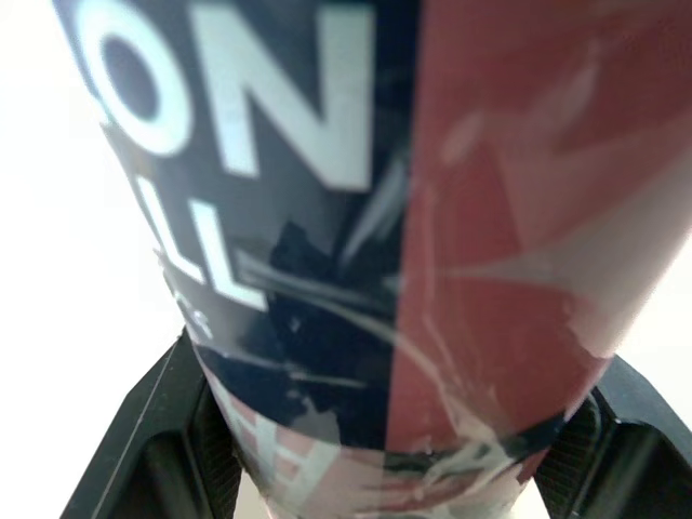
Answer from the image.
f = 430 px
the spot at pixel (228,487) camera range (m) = 0.071
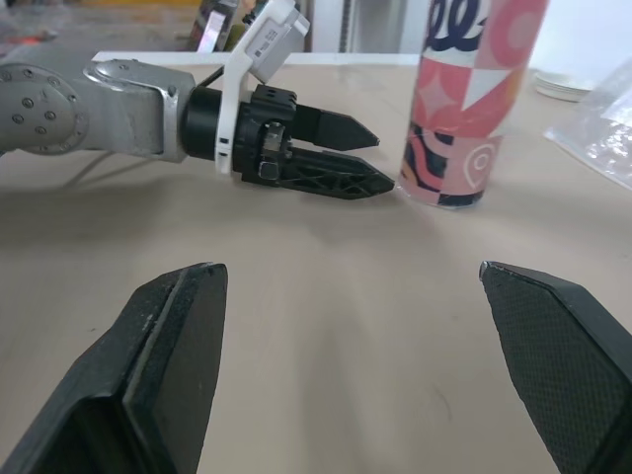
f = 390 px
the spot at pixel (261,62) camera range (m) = 0.226
